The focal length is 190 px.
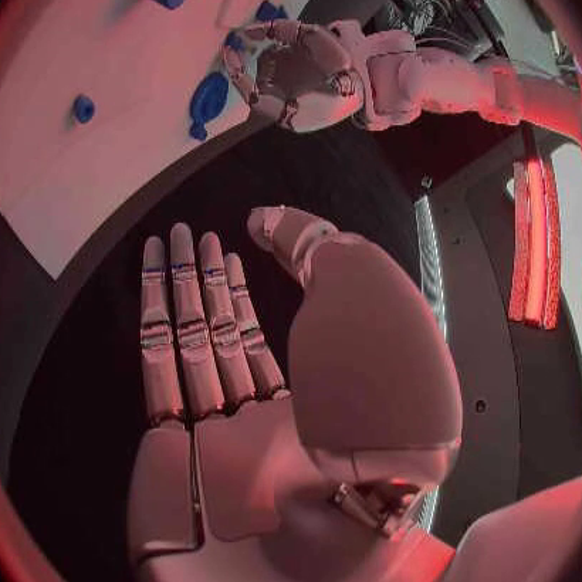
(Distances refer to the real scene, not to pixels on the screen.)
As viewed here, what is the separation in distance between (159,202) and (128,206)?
63 mm

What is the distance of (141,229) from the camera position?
0.236 metres

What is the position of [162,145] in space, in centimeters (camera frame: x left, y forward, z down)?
(15.8, 17.5, -14.3)

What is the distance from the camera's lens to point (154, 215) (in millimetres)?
251

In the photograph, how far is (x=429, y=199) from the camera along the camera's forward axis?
2.337 meters

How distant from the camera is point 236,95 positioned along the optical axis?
0.766ft

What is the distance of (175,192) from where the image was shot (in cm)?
27.8

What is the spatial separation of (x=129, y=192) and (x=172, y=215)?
0.107m

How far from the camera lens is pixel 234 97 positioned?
0.776 ft

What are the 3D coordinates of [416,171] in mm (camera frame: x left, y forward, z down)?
(-1852, 2224, -1406)

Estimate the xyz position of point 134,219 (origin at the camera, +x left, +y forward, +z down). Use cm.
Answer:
(24.0, 22.4, -8.7)

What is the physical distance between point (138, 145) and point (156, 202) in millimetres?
128

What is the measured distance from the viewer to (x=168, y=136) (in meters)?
0.175

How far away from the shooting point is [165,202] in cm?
26.5

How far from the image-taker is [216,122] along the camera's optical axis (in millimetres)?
249
